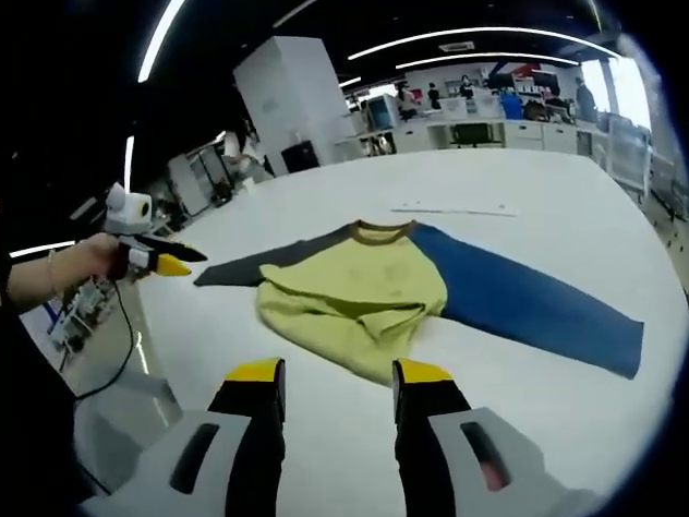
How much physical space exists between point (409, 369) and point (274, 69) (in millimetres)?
3383

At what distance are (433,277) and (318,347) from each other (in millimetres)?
178

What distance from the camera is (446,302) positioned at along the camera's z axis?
263 mm

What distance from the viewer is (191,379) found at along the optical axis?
27.8 cm

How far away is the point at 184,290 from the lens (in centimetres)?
54.9

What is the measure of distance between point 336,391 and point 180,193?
6.291 metres

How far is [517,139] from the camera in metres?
1.450

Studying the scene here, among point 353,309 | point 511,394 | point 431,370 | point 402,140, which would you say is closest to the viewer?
point 431,370

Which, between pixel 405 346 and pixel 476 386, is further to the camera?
pixel 405 346

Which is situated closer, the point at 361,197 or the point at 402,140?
the point at 361,197

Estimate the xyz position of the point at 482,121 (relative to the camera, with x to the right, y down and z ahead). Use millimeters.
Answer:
(1287, -1269, 1583)

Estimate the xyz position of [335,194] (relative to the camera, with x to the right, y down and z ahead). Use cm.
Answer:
(-3.1, -21.4, 75.5)

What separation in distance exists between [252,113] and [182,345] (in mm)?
3547

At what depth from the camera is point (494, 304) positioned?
0.763ft

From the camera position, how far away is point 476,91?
148.5 cm

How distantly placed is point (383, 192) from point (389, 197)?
0.170ft

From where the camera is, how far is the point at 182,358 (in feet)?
1.060

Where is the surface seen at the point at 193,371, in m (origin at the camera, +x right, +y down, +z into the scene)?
(-0.251, 0.189, 0.292)

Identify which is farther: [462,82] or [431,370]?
[462,82]

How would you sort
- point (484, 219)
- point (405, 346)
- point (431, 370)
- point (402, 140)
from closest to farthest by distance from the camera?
point (431, 370) < point (405, 346) < point (484, 219) < point (402, 140)

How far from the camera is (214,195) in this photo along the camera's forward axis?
5.305 meters

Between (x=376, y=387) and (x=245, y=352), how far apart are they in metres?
0.202

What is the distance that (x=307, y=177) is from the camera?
1.157m
